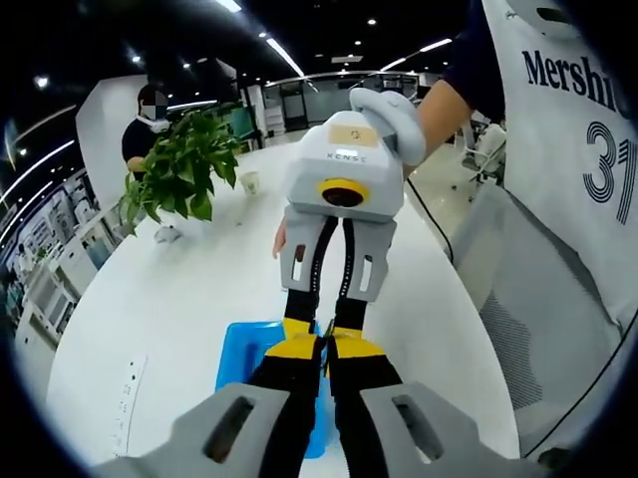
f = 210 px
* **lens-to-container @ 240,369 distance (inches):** 9
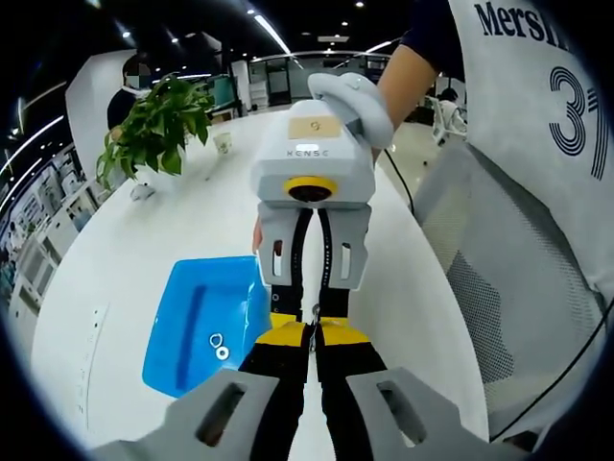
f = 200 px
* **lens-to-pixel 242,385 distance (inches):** 2
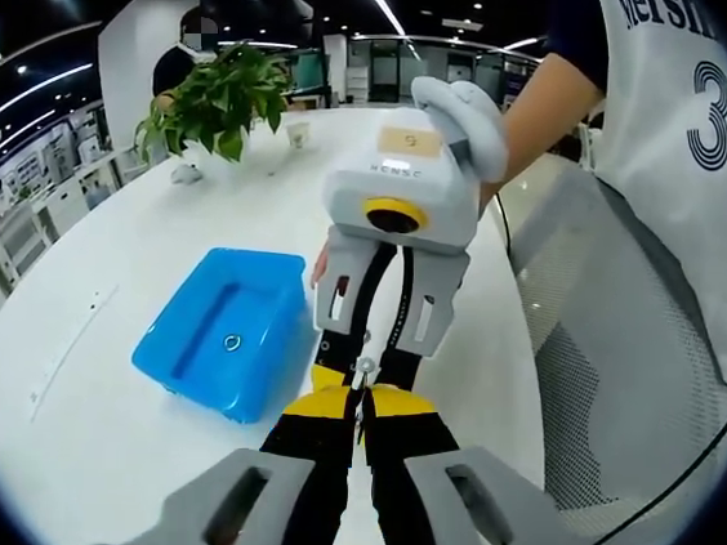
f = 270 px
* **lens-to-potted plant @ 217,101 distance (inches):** 15
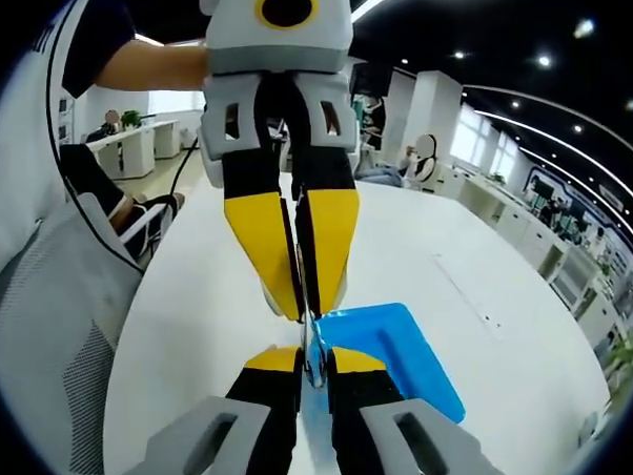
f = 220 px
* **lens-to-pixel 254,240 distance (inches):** 3
